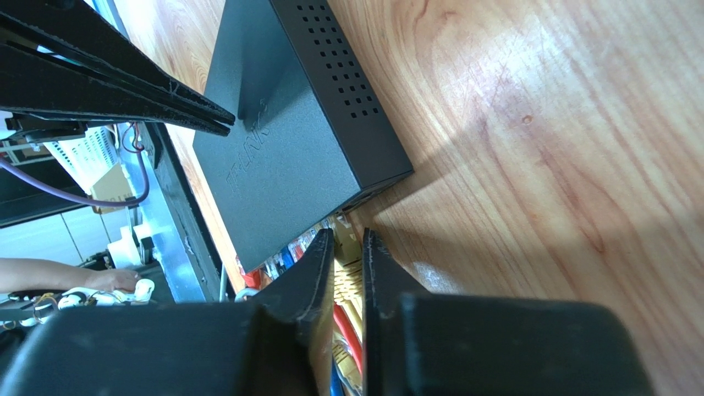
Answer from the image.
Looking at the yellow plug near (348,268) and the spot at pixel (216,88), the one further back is the spot at pixel (216,88).
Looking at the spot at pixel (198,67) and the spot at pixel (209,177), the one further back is the spot at pixel (198,67).
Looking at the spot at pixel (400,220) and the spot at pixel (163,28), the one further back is the spot at pixel (163,28).
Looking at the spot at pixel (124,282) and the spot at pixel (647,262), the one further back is the spot at pixel (124,282).
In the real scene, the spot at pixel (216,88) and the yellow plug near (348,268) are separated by 11.1 cm, point to point.
